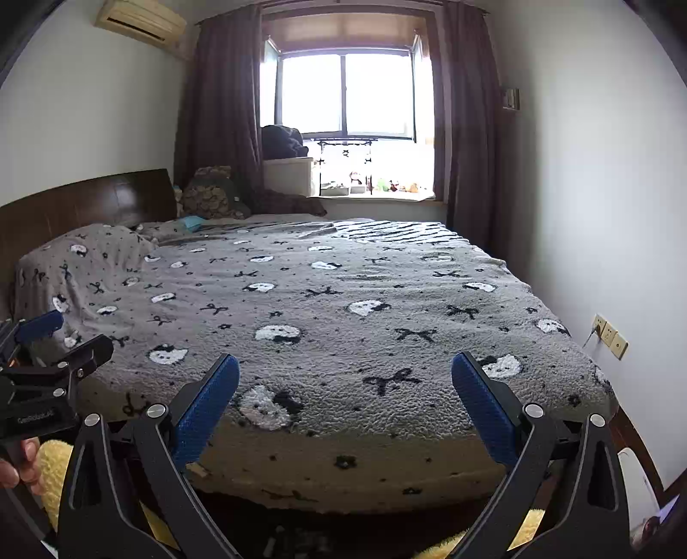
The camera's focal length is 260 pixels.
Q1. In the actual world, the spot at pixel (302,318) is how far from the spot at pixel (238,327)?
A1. 14.0 cm

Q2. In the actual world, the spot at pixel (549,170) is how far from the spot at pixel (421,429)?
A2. 167.9 cm

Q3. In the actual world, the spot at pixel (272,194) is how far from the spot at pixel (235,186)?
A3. 29.9 cm

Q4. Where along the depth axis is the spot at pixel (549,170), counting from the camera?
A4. 113.6 cm

